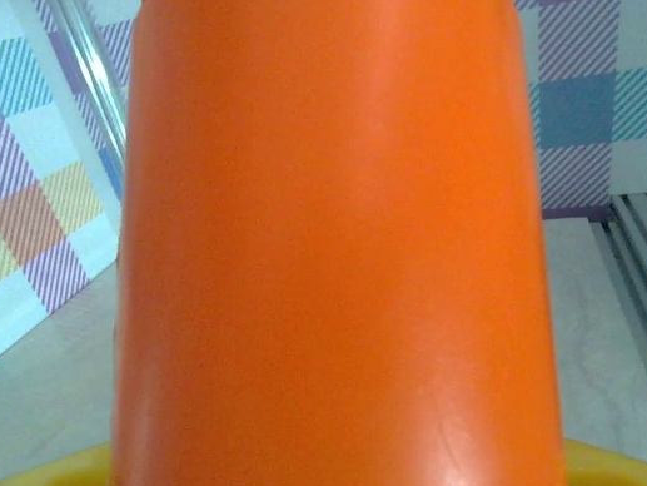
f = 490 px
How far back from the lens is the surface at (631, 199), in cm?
The surface at (631, 199) is at a depth of 63.4 centimeters.
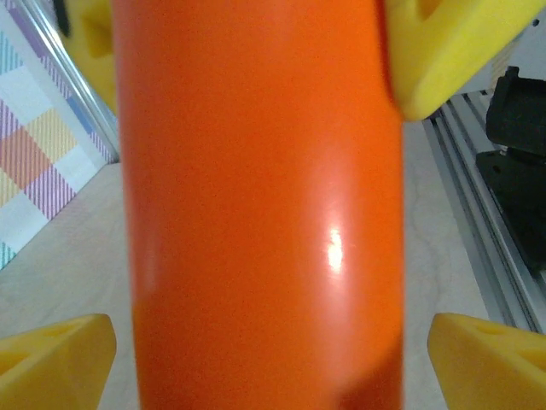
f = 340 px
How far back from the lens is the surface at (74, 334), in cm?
The surface at (74, 334) is at a depth of 7.6 centimeters.
